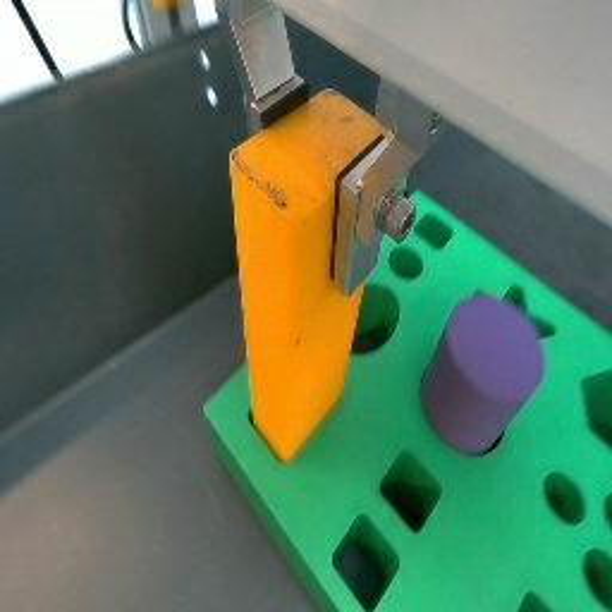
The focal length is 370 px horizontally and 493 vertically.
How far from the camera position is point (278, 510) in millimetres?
196

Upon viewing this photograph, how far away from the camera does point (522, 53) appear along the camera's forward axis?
61mm

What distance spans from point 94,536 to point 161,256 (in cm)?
15.1

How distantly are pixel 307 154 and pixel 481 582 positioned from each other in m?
0.175

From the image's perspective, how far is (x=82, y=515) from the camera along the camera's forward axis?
238 millimetres

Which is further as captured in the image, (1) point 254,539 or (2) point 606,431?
(2) point 606,431

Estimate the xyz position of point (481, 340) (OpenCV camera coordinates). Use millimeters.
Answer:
(93, 13, 189)

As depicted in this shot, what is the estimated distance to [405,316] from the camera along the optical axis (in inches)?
10.14

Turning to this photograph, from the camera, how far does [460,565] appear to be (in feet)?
0.609

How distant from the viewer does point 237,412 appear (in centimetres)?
22.2

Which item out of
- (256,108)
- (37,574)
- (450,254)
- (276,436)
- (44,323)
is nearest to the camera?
(256,108)

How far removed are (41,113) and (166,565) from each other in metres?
0.215

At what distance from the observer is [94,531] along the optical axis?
0.767ft

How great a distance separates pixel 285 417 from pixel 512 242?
264mm

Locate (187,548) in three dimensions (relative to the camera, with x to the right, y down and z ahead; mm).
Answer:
(-70, 114, 231)

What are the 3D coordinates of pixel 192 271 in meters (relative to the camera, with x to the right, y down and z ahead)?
(-0.089, -0.022, 0.310)

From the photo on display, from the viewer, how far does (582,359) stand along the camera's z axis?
9.63 inches

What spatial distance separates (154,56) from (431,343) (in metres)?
0.230

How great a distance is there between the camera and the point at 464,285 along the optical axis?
0.273 m

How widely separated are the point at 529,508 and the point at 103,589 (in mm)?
245

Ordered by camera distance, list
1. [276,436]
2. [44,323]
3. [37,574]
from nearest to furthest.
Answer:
1. [276,436]
2. [37,574]
3. [44,323]

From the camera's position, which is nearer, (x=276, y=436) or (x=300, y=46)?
(x=276, y=436)

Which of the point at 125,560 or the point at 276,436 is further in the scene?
the point at 125,560
